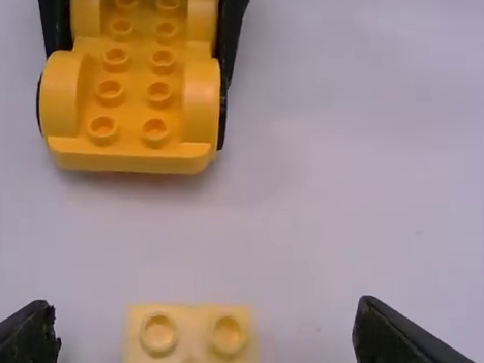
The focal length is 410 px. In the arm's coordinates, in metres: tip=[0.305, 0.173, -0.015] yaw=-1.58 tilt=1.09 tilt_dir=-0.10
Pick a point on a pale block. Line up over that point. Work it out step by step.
Pale block: at (191, 360)
Spot straight below the gripper: (202, 327)
Gap right in the image: about -0.003 m
Gap up in the image: about -0.008 m
Image right, in the arm's axes = (cos(yaw), sin(yaw)) = (cos(-1.58), sin(-1.58)) = (-0.009, -1.000)
Image up, in the arm's axes = (-sin(yaw), cos(yaw)) = (1.000, -0.009)
Move = gap right * image right + gap up * image up = -0.003 * (-0.009, -1.000) + (-0.008) * (1.000, -0.009) = (-0.008, 0.003) m
Goal = tip + move = (0.305, 0.173) + (-0.008, 0.003) = (0.297, 0.176) m
Distance to move = sqrt((-0.008)^2 + 0.003^2) = 0.009 m
Lined up already (within 0.02 m)? 0.009 < 0.02, so yes
